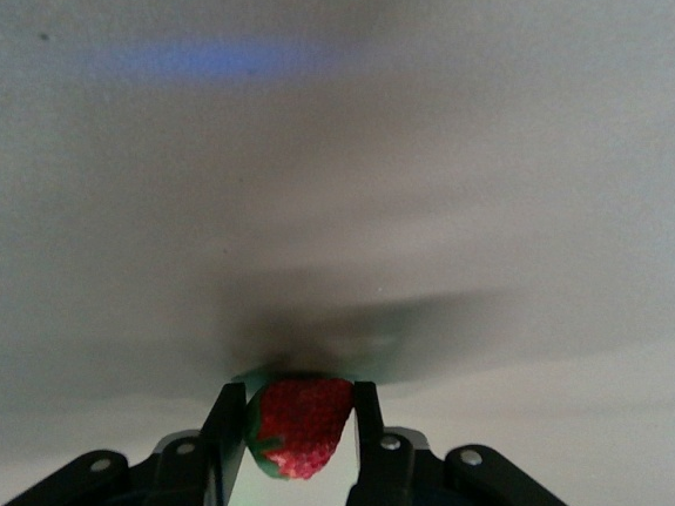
Operator: What's the depth to the strawberry near x=296, y=415, in inches? Tell me briefly.
Robot: It's 5.3 in away.
Operator: The strawberry near x=296, y=415 — how wide is it in reality, in inches? Tell me briefly.
Robot: Looks like 1.2 in.
